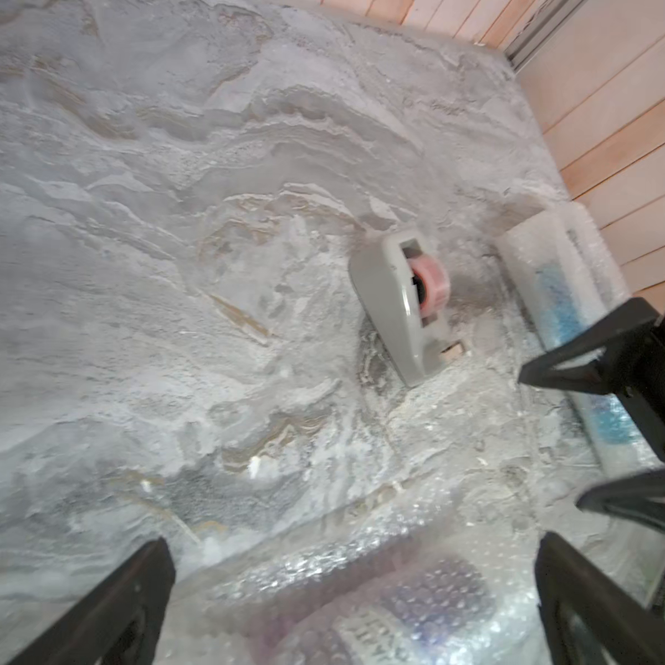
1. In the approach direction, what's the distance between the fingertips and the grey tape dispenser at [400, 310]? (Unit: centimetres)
That'd be 21.1cm.
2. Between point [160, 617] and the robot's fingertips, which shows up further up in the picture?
In the picture, the robot's fingertips appear further up.
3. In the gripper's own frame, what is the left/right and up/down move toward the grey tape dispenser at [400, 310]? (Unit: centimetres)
Aligning the claw with the grey tape dispenser at [400, 310] in the tool frame takes 3.9cm to the right and 2.6cm down.
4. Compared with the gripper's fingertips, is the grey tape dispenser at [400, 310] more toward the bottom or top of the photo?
The grey tape dispenser at [400, 310] is closer to the top edge than the gripper's fingertips.
